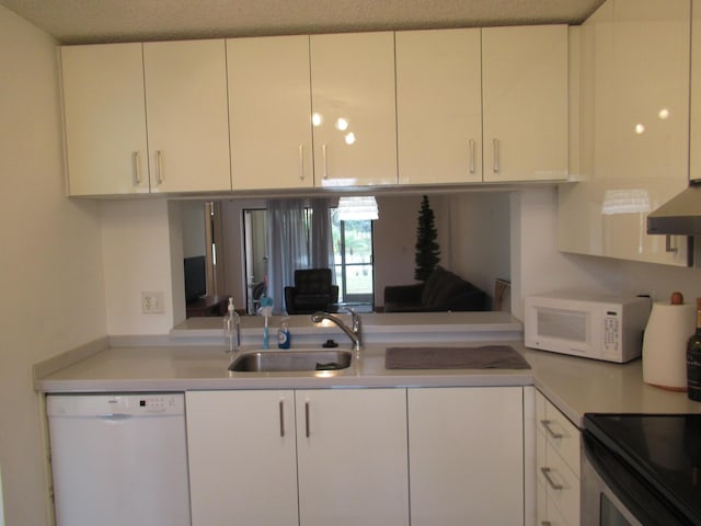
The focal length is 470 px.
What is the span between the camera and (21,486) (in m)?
1.69

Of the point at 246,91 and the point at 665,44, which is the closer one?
the point at 665,44

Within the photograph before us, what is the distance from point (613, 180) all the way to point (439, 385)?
3.11 ft

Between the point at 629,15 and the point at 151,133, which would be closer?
the point at 629,15

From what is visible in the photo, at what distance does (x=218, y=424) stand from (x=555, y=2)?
2.05m

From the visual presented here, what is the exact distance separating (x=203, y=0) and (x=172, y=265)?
3.93ft

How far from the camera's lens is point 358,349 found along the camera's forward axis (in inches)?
83.4

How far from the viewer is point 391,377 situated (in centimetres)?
173

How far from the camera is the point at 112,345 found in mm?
2303

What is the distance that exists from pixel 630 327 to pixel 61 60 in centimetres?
254

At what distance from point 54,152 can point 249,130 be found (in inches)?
32.1

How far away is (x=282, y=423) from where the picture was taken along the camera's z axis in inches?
68.9

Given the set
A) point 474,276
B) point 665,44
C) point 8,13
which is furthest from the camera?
point 474,276

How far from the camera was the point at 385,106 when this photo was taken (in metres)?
1.93

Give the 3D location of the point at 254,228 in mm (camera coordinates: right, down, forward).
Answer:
(-1563, -563, 7594)

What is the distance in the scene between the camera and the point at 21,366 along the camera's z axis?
67.9 inches

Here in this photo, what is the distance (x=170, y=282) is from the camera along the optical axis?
229 centimetres

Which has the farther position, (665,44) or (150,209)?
(150,209)

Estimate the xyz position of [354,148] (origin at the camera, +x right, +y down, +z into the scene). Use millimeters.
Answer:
(16, -477, 1942)

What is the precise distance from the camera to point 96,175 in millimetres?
2002

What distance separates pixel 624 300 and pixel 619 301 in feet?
0.10

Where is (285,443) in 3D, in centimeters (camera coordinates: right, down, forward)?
(-25, 68, 176)

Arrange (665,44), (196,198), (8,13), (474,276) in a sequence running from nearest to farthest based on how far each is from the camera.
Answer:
(665,44), (8,13), (196,198), (474,276)
